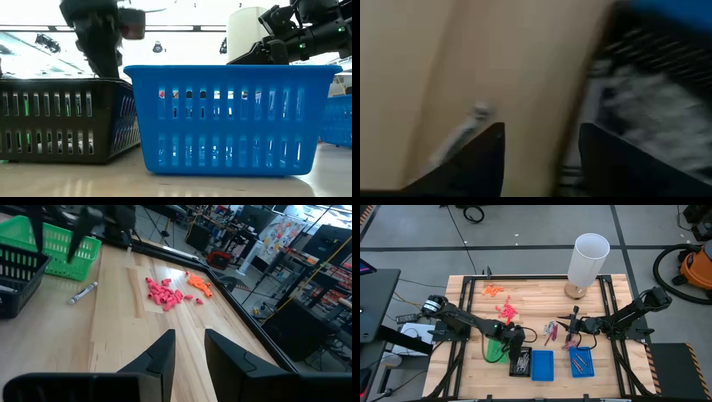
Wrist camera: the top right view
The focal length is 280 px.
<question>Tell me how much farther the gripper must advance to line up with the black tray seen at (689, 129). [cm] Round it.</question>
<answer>Approximately 7 centimeters</answer>
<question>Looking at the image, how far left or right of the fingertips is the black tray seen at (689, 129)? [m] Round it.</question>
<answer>0.10 meters to the right</answer>
